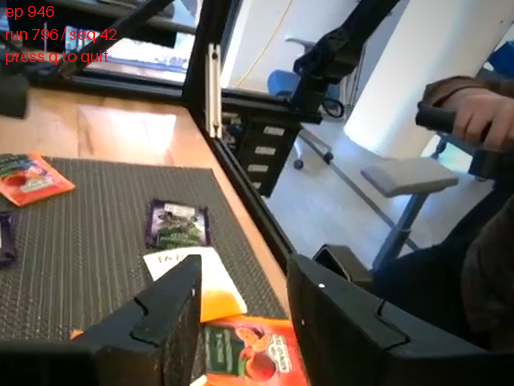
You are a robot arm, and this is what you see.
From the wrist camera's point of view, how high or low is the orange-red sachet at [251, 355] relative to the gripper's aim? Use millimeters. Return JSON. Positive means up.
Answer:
{"up_mm": -143}
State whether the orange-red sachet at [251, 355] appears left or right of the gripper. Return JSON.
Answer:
{"value": "right"}
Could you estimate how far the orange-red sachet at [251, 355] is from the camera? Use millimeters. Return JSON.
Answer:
{"value_mm": 274}
